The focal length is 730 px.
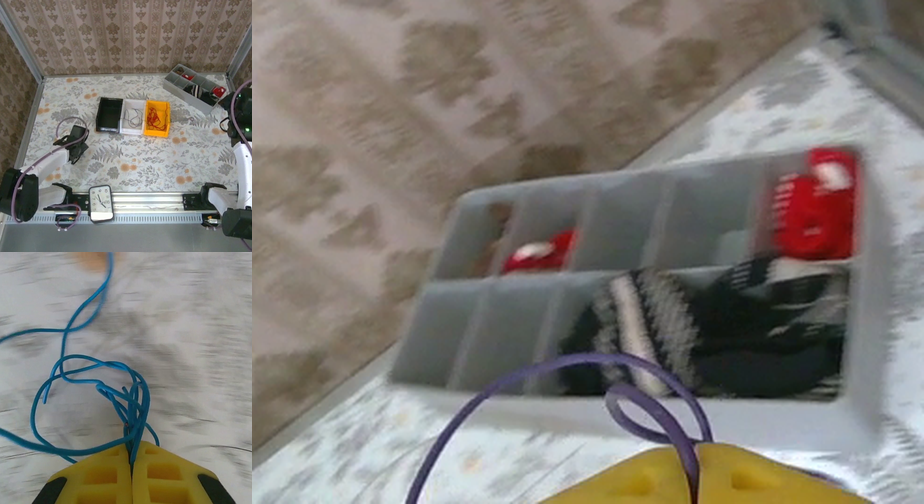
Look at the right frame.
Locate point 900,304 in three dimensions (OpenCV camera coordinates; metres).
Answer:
(0.184, 0.031, 0.414)

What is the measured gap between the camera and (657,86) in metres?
0.597

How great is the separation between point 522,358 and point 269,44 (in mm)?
261

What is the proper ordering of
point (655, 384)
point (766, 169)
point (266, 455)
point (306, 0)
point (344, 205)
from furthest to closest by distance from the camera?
point (266, 455) → point (344, 205) → point (306, 0) → point (766, 169) → point (655, 384)

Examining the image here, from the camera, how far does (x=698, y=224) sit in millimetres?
473

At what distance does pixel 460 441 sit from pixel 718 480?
1.610ft

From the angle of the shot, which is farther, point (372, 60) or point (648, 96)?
point (648, 96)

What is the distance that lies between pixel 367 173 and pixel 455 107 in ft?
0.269

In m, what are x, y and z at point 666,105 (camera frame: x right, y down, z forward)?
(0.067, -0.124, 0.611)

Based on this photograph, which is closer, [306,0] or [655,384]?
[655,384]

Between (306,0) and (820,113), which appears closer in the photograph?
(306,0)

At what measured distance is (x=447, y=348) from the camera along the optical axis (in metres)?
0.532

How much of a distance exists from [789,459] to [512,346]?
7.78 inches

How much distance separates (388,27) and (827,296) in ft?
1.116

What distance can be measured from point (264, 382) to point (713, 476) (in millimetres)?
648

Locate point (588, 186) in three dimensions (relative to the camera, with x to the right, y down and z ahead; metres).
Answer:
(0.001, -0.045, 0.502)

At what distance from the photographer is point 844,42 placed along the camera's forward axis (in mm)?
570

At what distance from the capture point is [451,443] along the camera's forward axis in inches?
21.73

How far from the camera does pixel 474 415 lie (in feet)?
1.653

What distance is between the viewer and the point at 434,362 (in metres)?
0.525

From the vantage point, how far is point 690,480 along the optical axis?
0.268ft

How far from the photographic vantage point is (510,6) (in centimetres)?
51.7

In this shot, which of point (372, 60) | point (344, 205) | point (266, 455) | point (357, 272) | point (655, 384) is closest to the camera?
point (655, 384)
